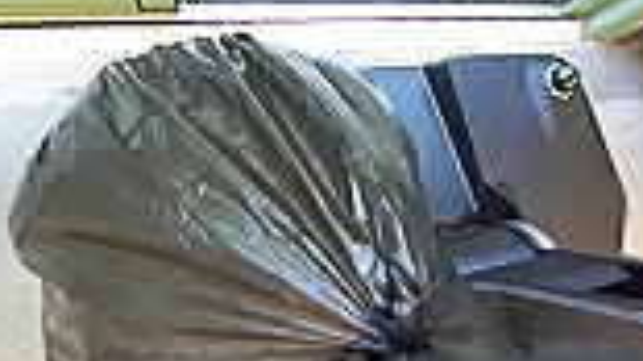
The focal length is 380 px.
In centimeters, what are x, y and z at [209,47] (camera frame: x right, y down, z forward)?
(-6.4, -7.6, 21.6)

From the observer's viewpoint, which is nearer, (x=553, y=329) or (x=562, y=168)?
(x=553, y=329)

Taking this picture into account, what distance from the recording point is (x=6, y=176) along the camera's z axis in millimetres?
637

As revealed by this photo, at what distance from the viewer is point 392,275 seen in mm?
131

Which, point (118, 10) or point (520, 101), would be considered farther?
point (118, 10)

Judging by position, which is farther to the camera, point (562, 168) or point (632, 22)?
point (632, 22)

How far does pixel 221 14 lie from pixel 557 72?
0.633 m

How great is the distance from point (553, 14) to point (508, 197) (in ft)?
2.515

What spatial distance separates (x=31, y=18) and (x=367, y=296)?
864mm

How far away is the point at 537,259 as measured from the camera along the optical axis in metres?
0.373

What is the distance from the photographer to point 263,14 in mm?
810

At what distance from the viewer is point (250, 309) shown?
0.135 meters

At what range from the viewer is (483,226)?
46.1 cm

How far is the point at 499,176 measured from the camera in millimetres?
527

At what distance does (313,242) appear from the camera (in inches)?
5.45

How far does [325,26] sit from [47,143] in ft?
2.390

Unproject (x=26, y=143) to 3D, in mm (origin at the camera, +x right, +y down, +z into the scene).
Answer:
(-513, -65, 657)

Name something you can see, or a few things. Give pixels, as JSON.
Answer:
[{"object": "dark bag", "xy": [221, 180]}]
